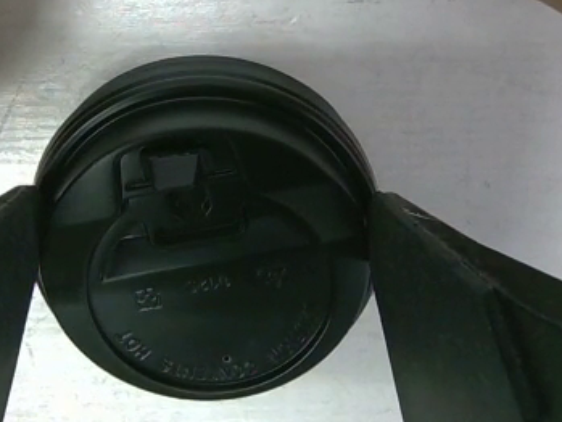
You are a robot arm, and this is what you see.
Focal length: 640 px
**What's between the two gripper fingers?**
A black plastic cup lid is between the two gripper fingers.

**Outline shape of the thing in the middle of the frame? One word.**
Round

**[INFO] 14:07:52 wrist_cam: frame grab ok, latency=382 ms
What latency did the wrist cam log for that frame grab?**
The logged latency was 382 ms.

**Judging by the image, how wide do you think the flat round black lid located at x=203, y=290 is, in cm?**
7.4

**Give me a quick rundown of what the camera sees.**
A black plastic lid with a sip tab and raised lettering is seen from above, with a dark gripper finger on either side. Behind it is a pale, whitish surface with some scuffs and glare.

